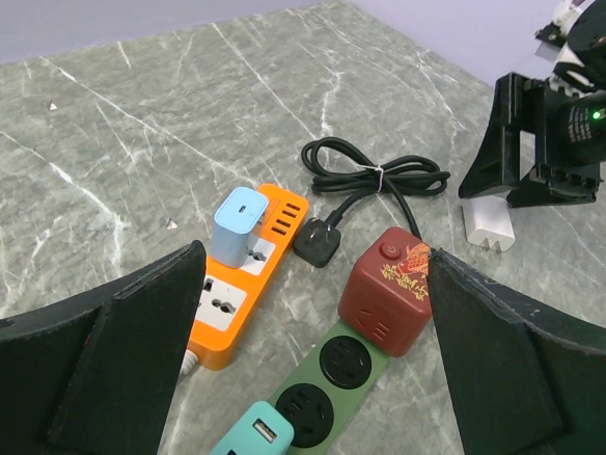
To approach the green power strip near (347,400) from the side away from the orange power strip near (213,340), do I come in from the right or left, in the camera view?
Right
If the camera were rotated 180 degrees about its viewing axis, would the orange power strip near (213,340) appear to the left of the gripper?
No
